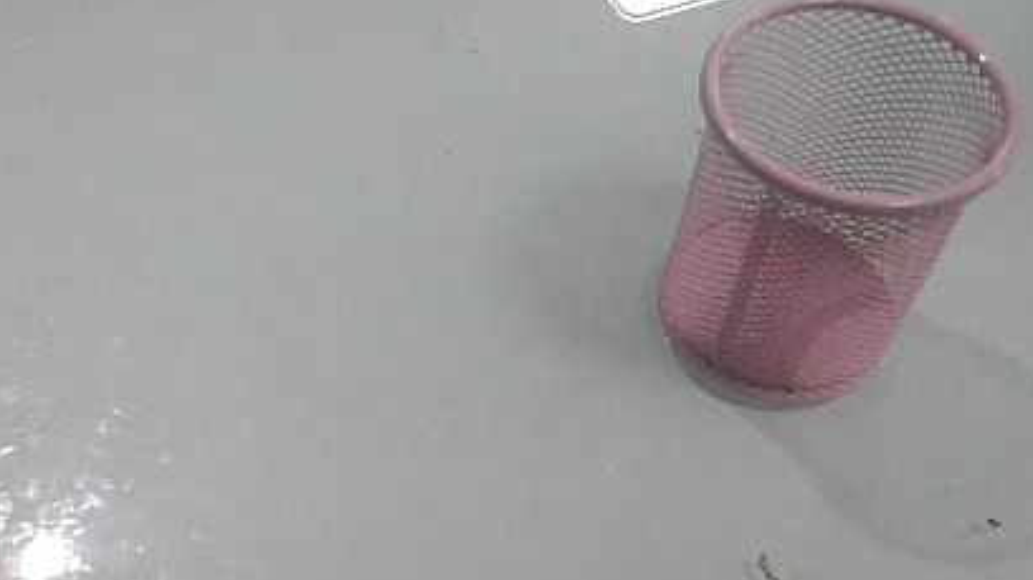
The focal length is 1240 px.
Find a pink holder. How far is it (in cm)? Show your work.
Position in the image: (862, 117)
Edges: (707, 118), (933, 263)
Size in the image = sqrt((933 - 707)^2 + (263 - 118)^2) = 269 px
True size ≈ 8.1 cm
Distance = focal length * true size / size in the image = 1240 * 8.1 / 269 = 37.3 cm
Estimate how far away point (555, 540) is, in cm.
39.0
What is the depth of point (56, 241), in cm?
45.7
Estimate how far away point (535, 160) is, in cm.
48.0
